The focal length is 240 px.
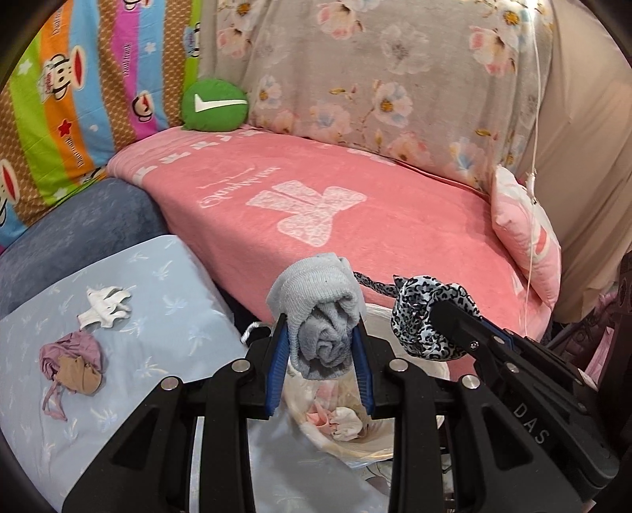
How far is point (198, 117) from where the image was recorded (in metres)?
0.916

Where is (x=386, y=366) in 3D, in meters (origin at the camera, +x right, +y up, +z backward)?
(0.022, -0.037, -0.077)

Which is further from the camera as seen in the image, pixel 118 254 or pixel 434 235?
pixel 434 235

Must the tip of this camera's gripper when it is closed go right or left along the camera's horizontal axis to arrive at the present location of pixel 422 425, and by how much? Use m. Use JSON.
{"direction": "right", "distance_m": 0.027}

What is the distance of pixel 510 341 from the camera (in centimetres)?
10.4

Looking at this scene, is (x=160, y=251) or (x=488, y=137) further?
(x=488, y=137)

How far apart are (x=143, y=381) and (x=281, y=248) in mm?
331

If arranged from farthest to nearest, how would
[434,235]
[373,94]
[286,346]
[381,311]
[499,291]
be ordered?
[373,94] → [434,235] → [499,291] → [381,311] → [286,346]

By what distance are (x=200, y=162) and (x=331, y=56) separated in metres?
0.635

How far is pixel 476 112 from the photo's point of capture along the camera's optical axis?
603 mm

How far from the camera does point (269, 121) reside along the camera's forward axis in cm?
102.2

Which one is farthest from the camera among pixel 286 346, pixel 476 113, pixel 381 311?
pixel 476 113

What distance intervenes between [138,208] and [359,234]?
673mm

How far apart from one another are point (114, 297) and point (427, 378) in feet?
1.503

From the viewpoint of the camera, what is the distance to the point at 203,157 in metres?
0.706

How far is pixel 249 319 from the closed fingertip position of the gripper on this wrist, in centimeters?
51.9

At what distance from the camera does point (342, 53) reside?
66.9 centimetres

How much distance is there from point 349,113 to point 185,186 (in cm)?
67.0

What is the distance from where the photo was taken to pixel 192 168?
0.636 metres

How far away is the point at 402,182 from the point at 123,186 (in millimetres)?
990

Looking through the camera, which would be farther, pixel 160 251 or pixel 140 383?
pixel 160 251

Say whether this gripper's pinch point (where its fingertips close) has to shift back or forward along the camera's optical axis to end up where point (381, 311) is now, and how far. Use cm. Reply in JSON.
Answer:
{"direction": "forward", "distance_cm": 25.9}

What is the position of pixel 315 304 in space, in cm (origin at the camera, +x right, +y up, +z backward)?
(-0.2, -2.0, -10.5)

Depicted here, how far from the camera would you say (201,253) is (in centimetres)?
57.9

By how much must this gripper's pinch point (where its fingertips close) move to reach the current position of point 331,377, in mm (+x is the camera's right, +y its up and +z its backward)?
(6, -28, 13)

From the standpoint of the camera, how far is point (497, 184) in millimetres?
586

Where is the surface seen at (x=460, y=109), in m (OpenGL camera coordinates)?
(0.485, 0.519, -0.624)
